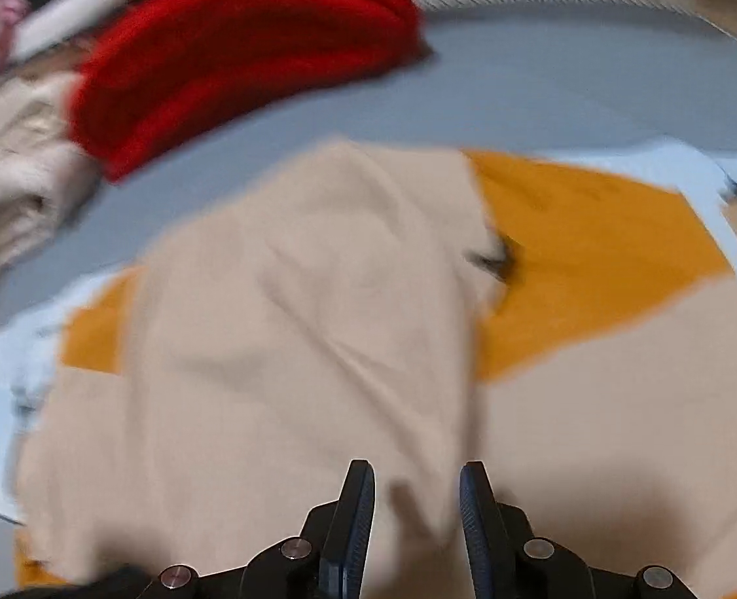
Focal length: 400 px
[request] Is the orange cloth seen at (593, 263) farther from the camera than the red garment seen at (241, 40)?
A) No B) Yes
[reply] A
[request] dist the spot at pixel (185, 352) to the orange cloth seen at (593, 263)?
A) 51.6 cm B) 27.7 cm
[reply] B
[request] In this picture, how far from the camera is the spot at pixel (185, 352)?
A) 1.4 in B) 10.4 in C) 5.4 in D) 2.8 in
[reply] B
